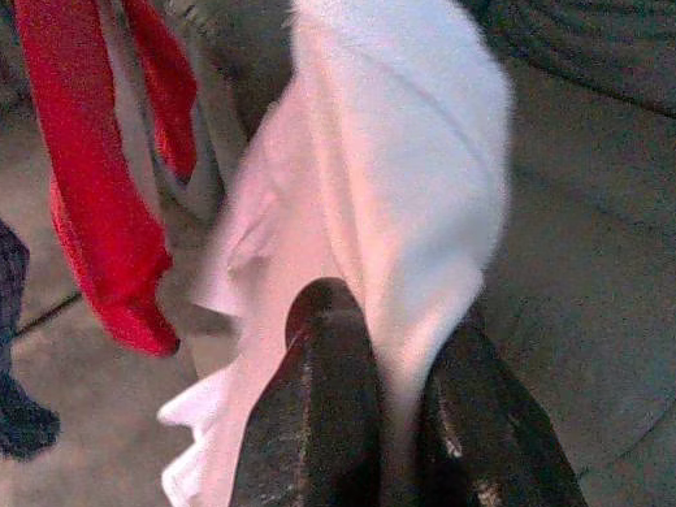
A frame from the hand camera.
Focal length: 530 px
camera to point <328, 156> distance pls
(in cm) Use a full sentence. Point <328, 156> appears at a camera distance of 8.8 centimetres.
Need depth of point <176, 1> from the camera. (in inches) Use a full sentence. The distance between the lens and point <176, 1> is 24.5 inches.
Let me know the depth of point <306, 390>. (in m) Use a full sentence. Point <306, 390> sits 0.062 metres from the camera.
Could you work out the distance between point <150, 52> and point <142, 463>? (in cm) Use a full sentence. The 3D distance between point <150, 52> and point <142, 463> comes to 59.2 centimetres.
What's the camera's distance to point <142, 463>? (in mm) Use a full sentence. From the viewpoint of this photo, point <142, 463> is 791 millimetres away.
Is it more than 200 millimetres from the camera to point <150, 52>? Yes
